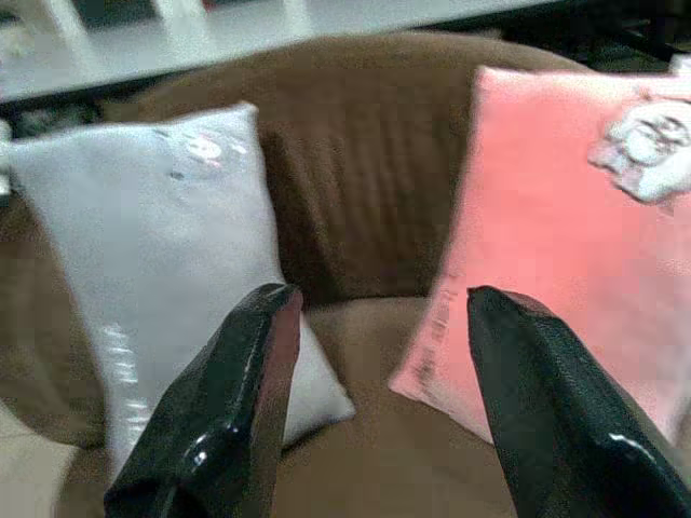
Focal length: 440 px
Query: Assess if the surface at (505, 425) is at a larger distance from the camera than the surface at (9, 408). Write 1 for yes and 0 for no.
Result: 0
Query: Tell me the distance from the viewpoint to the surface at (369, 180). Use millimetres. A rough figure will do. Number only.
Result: 617
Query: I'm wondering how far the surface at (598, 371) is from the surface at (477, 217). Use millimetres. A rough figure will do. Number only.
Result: 421
